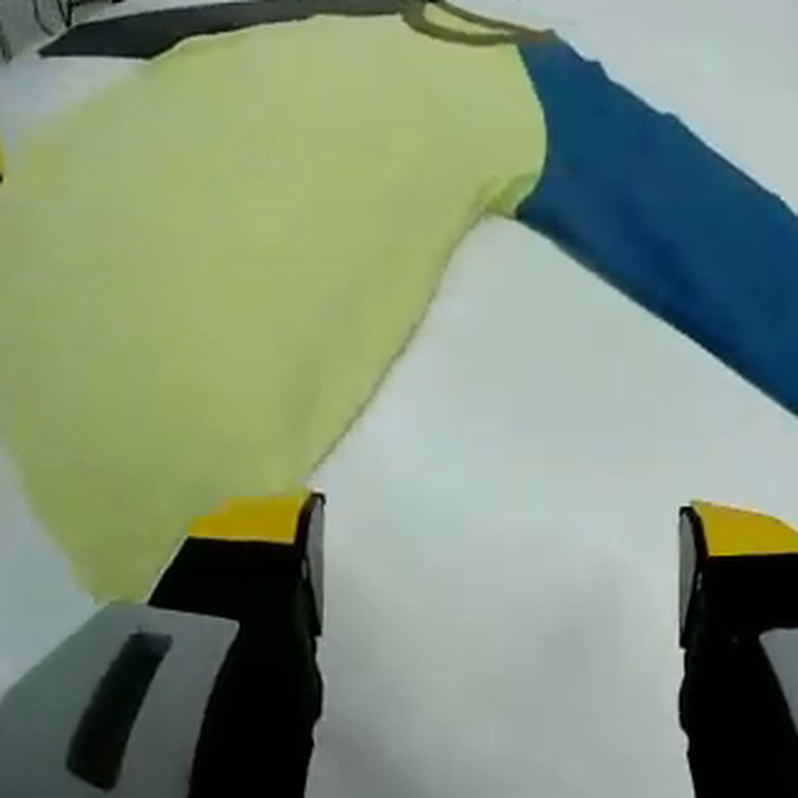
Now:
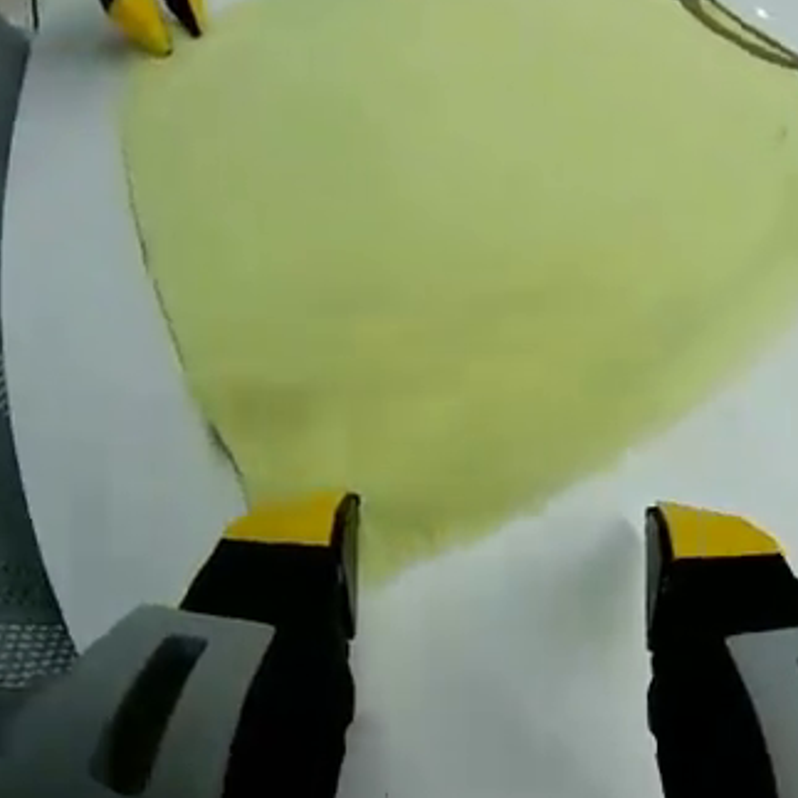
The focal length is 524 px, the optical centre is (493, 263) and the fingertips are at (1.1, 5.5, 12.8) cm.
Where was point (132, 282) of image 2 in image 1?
out of view
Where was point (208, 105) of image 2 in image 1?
[21, 238]
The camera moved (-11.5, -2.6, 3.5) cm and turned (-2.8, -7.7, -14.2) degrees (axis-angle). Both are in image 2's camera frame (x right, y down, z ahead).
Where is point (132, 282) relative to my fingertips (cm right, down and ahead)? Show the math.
In image 1: out of view, so can't triangulate
Depth by eye ≈ 15.0 cm
Right of the camera ≈ -12.5 cm
Down from the camera ≈ 0.7 cm
From the fingertips = (right, down, depth) − fingertips = (-12.5, 0.7, 15.0) − (1.1, 5.5, 12.8) = (-13.6, -4.8, 2.2) cm
Between the fingers? no
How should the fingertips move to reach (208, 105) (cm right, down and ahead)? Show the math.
In image 1: (21, 238)
Lens distortion: too large to triangulate
Depth by eye ≈ 21.3 cm
Right of the camera ≈ -13.5 cm
Down from the camera ≈ -7.5 cm
From the fingertips = (right, down, depth) − fingertips = (-13.5, -7.5, 21.3) − (1.1, 5.5, 12.8) = (-14.6, -13.0, 8.5) cm
Between the fingers? no
